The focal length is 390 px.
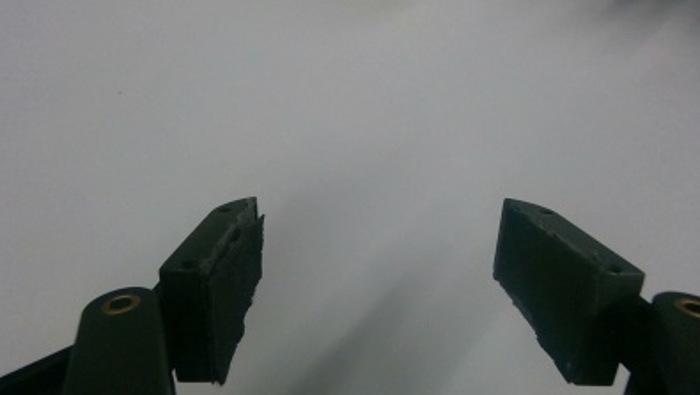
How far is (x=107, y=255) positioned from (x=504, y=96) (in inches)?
8.93

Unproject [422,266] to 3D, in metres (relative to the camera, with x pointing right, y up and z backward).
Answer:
(0.032, -0.031, -0.173)

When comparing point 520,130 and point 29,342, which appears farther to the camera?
point 520,130

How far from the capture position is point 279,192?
188 millimetres

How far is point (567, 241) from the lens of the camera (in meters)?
0.078

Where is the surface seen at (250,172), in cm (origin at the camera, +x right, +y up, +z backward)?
(-5.0, 1.2, -19.2)

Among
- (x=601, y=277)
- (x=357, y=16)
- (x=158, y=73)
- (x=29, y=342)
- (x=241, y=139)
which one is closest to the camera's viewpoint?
(x=601, y=277)

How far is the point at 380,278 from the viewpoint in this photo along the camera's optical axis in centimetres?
16.8

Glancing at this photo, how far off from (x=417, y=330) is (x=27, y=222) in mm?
178

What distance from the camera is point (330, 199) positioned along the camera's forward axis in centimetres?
18.7

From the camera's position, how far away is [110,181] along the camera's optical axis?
18.4cm

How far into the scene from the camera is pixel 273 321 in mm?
155

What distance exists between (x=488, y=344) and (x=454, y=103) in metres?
0.136

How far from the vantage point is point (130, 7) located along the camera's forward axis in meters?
0.255

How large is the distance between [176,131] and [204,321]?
0.525 feet

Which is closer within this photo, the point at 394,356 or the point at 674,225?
the point at 394,356

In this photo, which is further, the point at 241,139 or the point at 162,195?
the point at 241,139

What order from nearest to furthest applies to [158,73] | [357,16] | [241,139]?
[241,139] < [158,73] < [357,16]

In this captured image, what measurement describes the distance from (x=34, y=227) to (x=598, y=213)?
267 millimetres

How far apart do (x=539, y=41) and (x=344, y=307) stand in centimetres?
22.6

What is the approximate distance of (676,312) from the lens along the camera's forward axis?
6.4 centimetres

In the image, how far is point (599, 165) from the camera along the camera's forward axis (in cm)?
21.0

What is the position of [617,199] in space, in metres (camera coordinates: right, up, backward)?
(0.138, -0.001, -0.199)
